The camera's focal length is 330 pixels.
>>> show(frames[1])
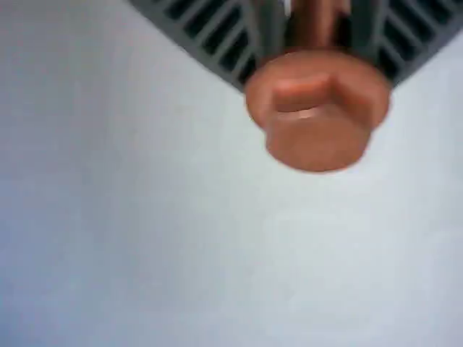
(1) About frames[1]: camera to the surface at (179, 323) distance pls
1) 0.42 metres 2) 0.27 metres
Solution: 2
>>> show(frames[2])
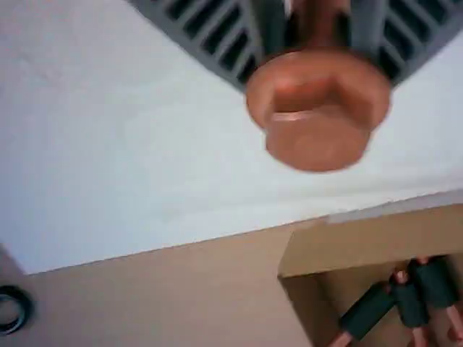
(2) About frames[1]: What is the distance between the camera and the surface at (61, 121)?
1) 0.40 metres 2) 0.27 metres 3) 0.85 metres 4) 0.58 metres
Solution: 2
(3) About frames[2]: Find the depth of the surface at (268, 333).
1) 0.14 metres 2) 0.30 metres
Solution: 2
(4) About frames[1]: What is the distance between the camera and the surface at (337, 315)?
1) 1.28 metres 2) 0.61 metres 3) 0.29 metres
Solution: 3
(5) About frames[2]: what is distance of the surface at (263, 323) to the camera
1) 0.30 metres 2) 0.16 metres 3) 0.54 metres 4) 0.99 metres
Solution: 1
